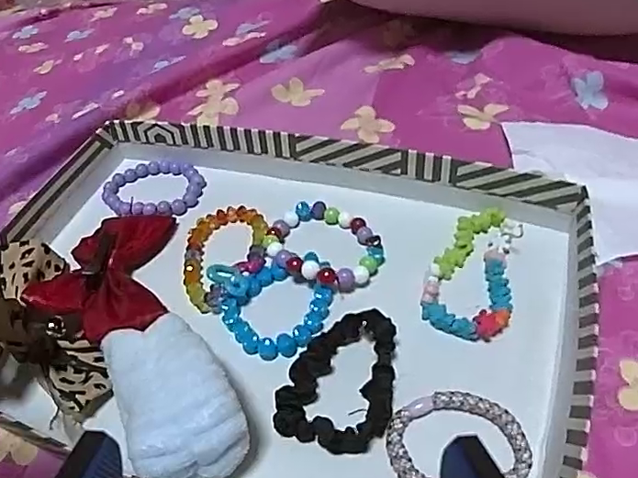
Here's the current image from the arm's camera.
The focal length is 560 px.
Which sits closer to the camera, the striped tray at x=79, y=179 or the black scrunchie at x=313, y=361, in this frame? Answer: The black scrunchie is nearer.
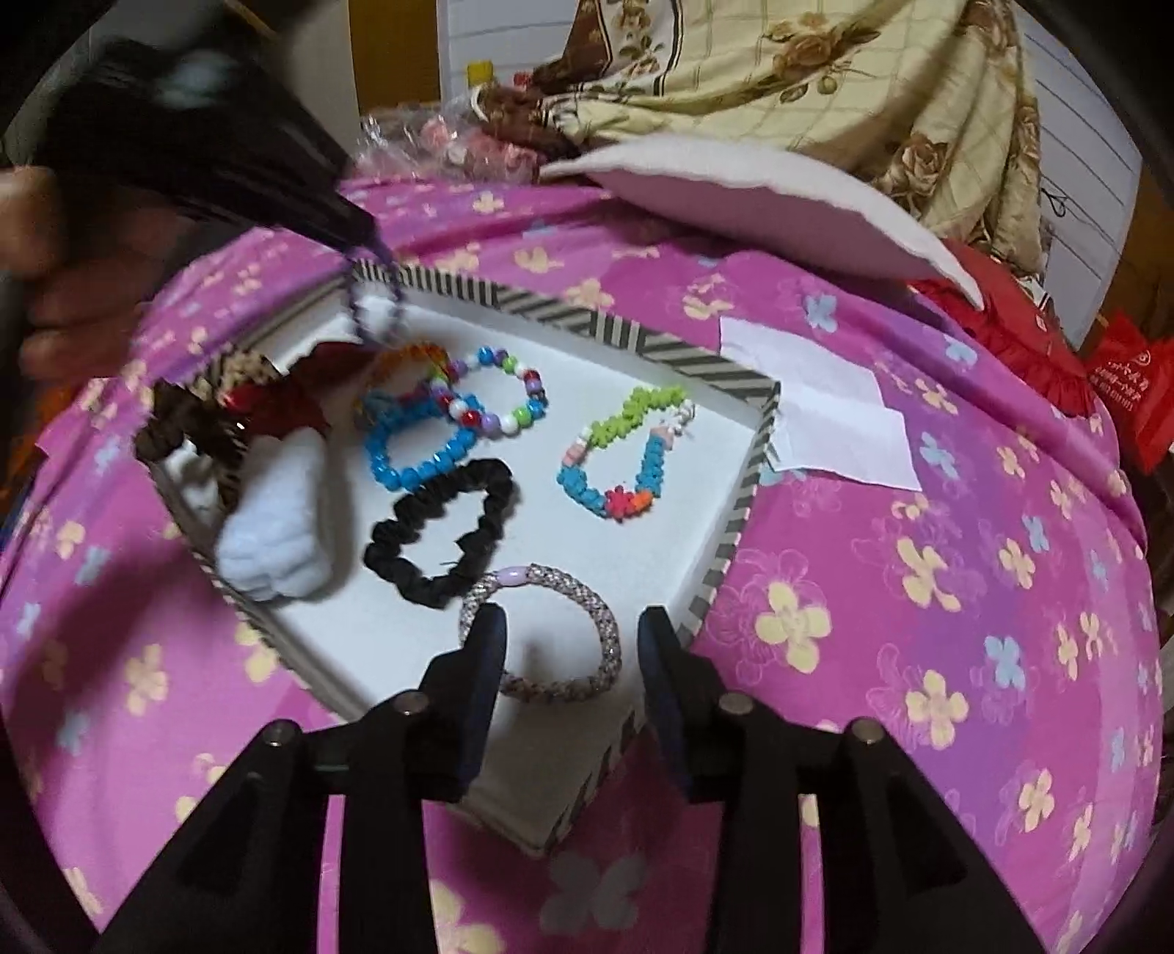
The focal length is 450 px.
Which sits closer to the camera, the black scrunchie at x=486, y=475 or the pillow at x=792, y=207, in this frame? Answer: The black scrunchie is nearer.
